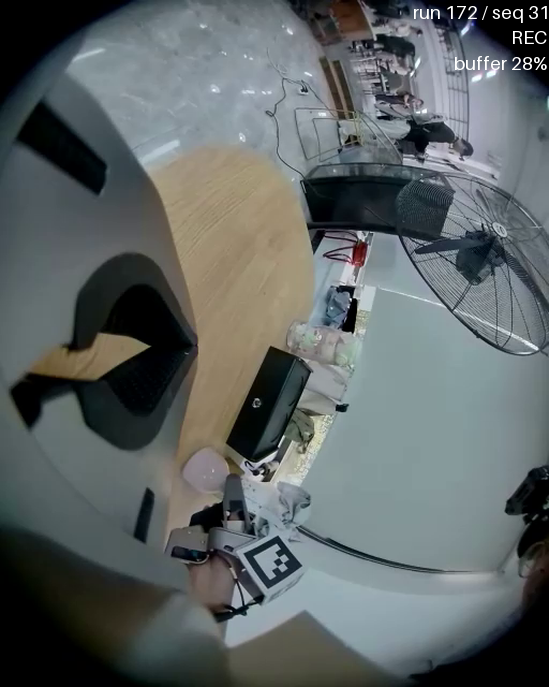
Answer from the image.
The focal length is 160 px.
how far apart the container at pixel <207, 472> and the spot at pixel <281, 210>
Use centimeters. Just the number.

48.8

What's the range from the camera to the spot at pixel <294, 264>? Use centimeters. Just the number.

34.6

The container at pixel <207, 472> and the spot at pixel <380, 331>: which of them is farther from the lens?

spot at pixel <380, 331>

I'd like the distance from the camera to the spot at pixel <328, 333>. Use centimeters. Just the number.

37.1

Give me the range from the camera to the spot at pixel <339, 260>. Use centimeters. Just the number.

108.2

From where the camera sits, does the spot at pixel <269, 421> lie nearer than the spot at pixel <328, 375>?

Yep

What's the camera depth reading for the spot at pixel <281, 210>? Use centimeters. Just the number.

25.2

